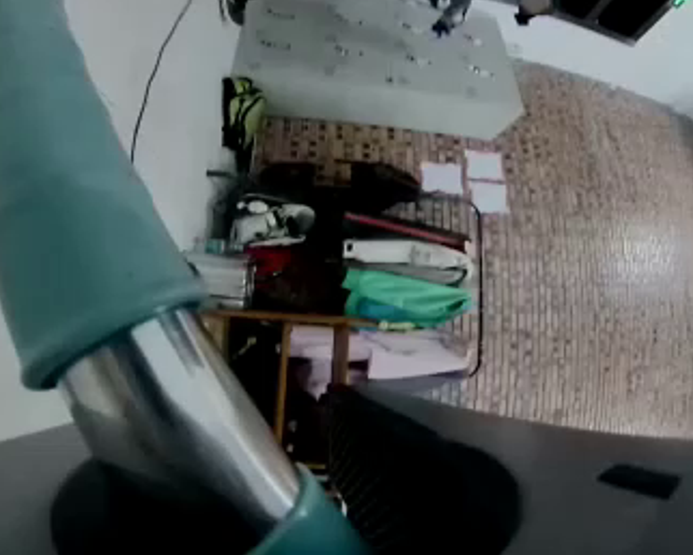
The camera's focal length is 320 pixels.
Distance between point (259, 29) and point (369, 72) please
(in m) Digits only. 0.801
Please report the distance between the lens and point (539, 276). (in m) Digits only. 2.361
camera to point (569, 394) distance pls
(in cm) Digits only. 232.3
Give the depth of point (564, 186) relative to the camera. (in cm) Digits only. 252.1
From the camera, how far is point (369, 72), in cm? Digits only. 181.6
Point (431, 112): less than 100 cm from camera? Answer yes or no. no
